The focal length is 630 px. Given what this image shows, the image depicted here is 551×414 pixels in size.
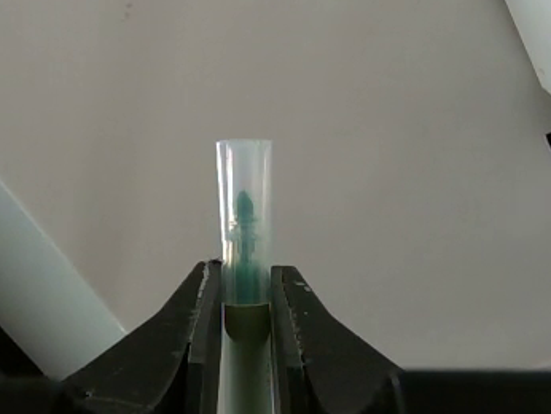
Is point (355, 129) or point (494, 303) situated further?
point (494, 303)

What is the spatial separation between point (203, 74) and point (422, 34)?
0.219 metres

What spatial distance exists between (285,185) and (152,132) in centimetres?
15.3

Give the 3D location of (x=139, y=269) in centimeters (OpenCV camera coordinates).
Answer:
(-15.8, 7.2, 72.5)

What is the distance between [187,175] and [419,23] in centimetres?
28.3

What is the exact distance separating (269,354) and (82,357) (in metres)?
2.757

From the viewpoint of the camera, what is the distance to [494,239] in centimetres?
71.1

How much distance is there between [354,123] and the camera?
649mm

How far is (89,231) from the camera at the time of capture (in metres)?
0.702

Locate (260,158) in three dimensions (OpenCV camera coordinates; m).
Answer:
(-0.004, -0.012, 0.151)

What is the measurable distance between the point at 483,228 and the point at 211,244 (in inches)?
11.93

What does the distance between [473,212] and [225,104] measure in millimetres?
295

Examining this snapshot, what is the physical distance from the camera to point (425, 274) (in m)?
0.732

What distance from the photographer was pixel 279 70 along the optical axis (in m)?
0.624

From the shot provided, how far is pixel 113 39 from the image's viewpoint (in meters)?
0.608

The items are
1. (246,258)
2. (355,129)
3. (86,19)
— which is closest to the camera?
(246,258)

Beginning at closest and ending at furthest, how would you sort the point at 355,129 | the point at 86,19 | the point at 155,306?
the point at 86,19, the point at 355,129, the point at 155,306

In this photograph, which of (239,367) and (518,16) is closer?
(239,367)

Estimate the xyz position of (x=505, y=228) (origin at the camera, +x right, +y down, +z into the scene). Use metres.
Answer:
(0.254, 0.023, 0.705)

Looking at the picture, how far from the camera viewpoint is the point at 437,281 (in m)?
0.735

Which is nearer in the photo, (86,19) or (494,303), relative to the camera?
(86,19)

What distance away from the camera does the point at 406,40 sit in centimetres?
61.2

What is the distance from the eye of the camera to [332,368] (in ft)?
0.273
